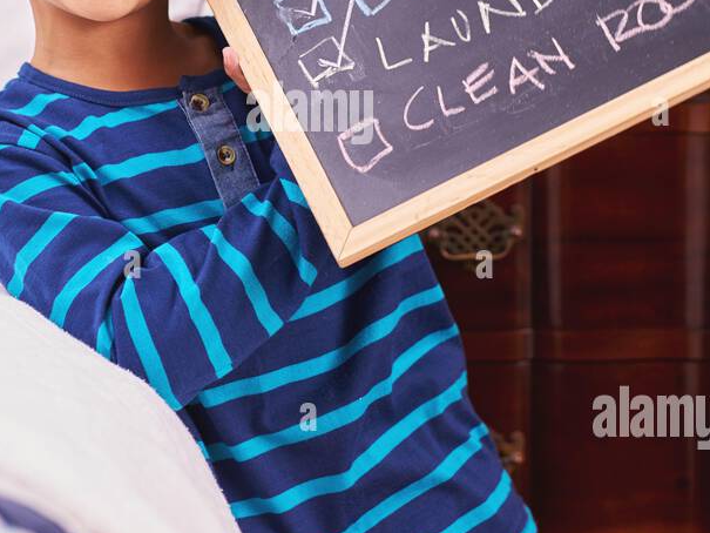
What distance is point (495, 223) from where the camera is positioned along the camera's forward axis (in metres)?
1.51

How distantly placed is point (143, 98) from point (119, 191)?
0.28 feet

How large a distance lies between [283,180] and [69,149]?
17 centimetres

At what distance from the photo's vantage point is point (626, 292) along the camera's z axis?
154 cm

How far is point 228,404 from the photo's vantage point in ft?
3.20

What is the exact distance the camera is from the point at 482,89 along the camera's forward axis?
0.94m

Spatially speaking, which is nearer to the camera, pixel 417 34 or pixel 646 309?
pixel 417 34

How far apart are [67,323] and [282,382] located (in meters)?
0.18

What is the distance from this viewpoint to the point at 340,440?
99 centimetres

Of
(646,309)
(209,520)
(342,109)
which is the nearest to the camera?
(209,520)

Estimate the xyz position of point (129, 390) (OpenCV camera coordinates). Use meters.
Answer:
(-0.14, 0.08, 0.81)

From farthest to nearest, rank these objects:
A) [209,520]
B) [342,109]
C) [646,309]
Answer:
[646,309], [342,109], [209,520]

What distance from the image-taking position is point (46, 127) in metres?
0.94

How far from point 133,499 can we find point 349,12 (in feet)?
1.42

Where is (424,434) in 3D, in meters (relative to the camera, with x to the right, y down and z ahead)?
(0.05, 0.13, 1.04)

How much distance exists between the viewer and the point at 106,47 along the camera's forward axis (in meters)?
0.99

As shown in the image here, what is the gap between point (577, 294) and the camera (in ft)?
5.04

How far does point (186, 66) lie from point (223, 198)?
0.45 feet

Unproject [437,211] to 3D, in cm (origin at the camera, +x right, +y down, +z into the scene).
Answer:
(6, -4, 89)

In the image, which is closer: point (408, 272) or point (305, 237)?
point (305, 237)

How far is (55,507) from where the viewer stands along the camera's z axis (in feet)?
2.12

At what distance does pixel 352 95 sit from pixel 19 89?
0.26 m

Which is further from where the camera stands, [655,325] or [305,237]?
[655,325]
